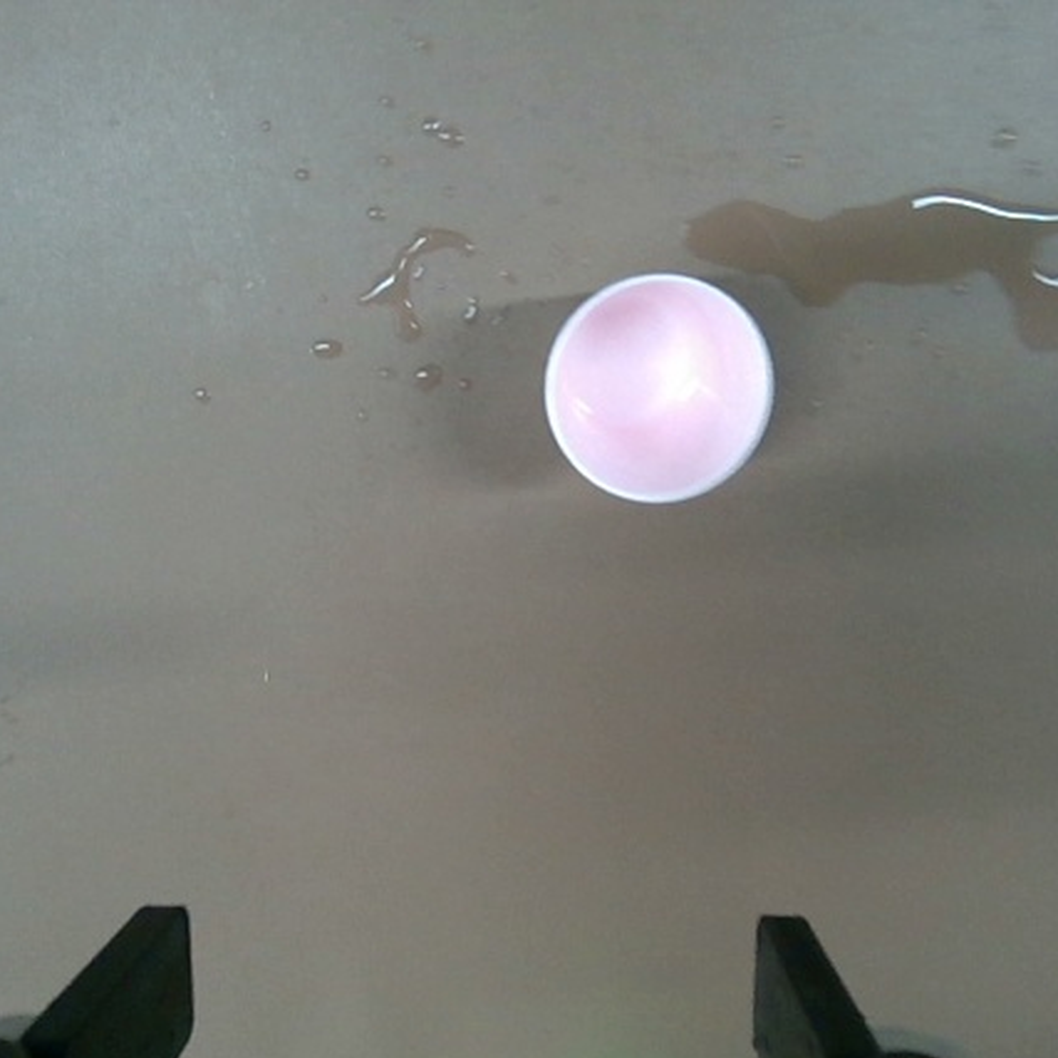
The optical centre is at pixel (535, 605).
Prompt: How many centimeters is the small round light-pink plastic cup from the camera along each axis? The axes are x right, y down, z forward; give signed x, y, z.
Response: (4.5, -8.4, 35.5)

